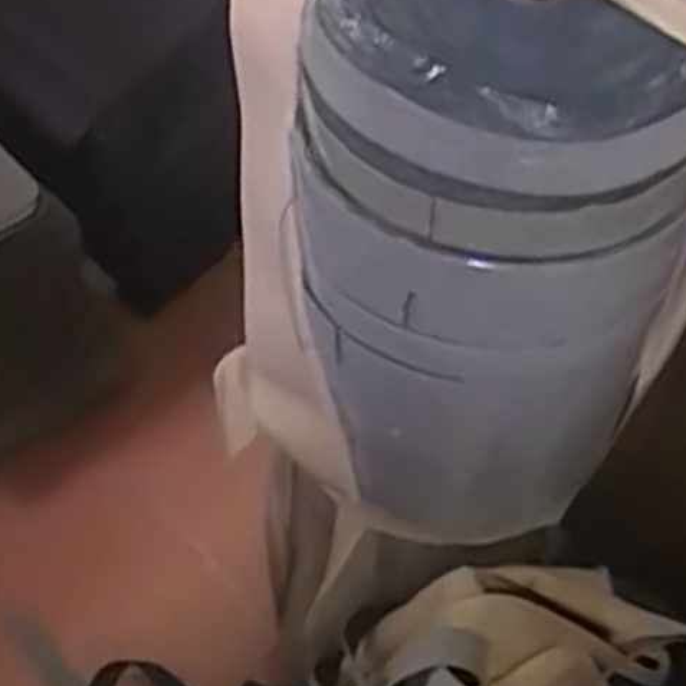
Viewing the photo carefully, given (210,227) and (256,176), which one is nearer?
(256,176)

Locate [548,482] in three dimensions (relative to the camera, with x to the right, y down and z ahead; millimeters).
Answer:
(112, 76, 622)

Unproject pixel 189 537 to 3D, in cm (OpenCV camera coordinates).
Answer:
(-14.9, 18.8, 111.6)

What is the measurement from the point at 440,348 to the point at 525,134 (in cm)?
11.4

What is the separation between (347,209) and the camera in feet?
1.479

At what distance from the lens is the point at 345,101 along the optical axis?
0.426 meters

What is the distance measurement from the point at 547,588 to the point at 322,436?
0.186m

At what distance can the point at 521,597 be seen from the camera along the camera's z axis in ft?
2.177

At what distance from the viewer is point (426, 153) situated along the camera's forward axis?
0.415m

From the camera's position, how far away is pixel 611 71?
419 millimetres

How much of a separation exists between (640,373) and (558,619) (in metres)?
0.166

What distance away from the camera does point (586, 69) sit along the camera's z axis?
420 mm

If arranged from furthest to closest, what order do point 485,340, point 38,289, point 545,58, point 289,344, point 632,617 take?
point 38,289 > point 632,617 > point 289,344 > point 485,340 > point 545,58

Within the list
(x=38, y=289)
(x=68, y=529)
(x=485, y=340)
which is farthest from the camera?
(x=68, y=529)

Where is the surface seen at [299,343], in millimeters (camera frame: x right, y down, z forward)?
(-20, 0, 538)

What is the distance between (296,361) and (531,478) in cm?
14.7

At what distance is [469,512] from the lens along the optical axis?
2.068 ft

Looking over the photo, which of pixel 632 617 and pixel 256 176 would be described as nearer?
pixel 256 176

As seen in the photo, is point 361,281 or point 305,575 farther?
point 305,575

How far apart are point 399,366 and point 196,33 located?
0.845 m

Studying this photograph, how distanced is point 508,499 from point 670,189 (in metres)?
0.242

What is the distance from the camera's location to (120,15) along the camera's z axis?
4.257 ft

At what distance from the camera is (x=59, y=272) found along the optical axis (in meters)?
0.988
